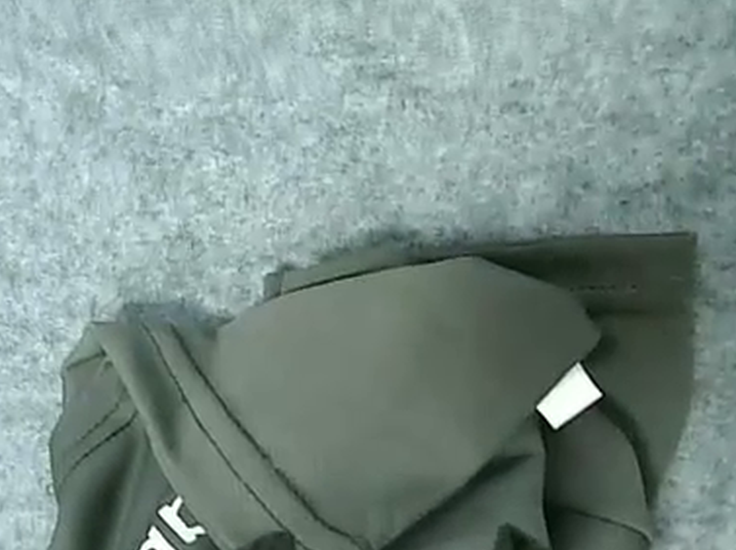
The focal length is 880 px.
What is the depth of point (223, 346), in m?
0.221
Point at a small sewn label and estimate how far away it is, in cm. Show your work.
Location: (576, 391)
Opposite edges: (547, 421), (591, 377)
Size in the image = √((591 − 547)² + (421 − 377)²) = 62 px
True size ≈ 1.4 cm
Depth = focal length × true size / size in the image = 880 × 1.4 / 62 = 19.9 cm
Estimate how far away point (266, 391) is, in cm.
20.1
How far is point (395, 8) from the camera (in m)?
0.224
